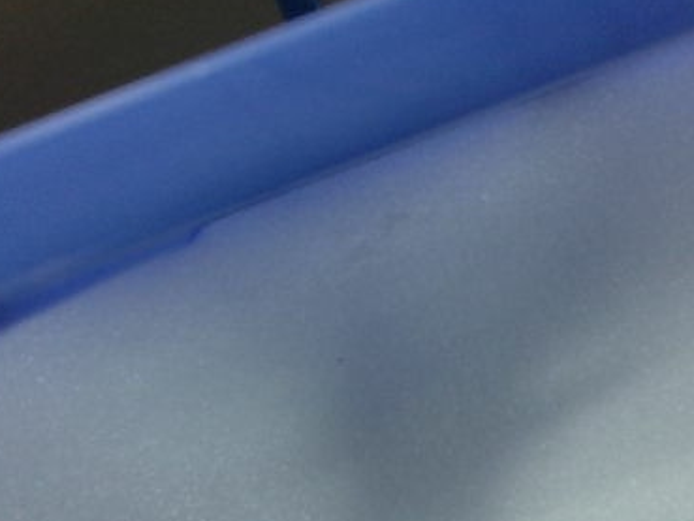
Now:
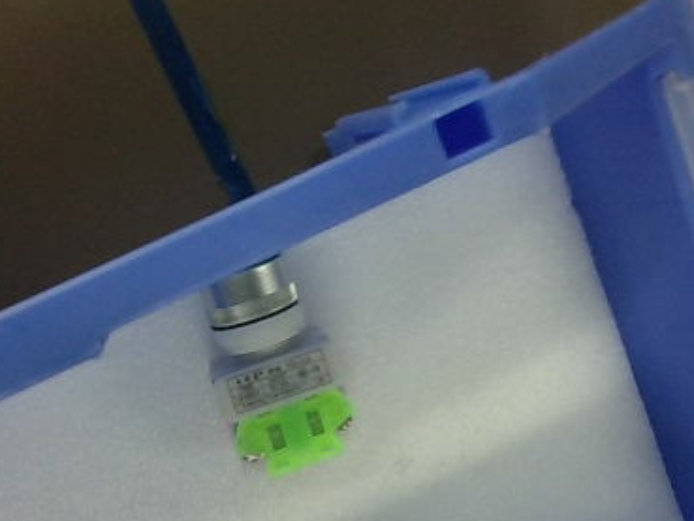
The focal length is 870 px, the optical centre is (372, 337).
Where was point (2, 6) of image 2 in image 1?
out of view
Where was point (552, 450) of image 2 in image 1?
out of view
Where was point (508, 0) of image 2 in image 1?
out of view
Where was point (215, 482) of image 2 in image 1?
out of view
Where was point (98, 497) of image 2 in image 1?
out of view
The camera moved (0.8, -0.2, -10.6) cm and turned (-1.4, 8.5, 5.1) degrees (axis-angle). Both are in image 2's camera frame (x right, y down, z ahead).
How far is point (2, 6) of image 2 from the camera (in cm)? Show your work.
In image 1: out of view, so can't triangulate
Estimated depth: about 27.1 cm
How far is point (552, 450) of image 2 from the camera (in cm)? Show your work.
In image 1: out of view, so can't triangulate
Estimated depth: about 33.0 cm
